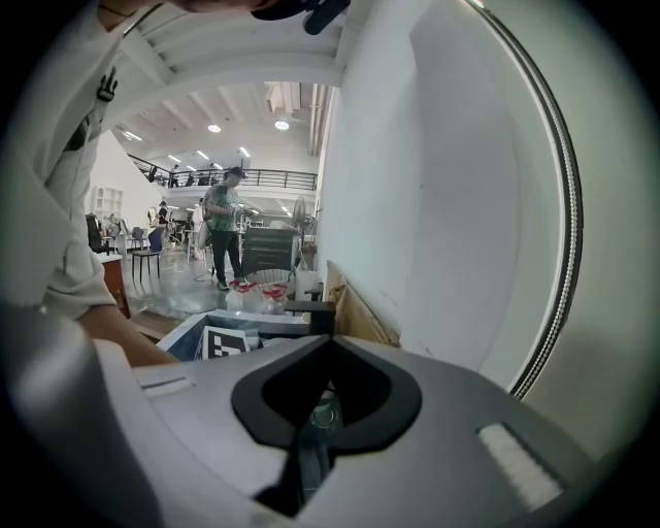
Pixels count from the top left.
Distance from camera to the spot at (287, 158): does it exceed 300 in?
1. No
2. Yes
1. No
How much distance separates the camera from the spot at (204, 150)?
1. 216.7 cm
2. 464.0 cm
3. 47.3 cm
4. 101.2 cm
2. 464.0 cm
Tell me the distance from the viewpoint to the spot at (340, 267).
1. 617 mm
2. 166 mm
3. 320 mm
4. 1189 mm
1. 617 mm
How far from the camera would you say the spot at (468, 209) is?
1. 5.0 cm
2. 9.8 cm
2. 9.8 cm
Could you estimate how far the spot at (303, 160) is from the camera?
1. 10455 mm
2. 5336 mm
2. 5336 mm
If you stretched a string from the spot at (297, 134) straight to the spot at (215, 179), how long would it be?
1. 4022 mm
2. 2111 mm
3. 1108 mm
1. 4022 mm
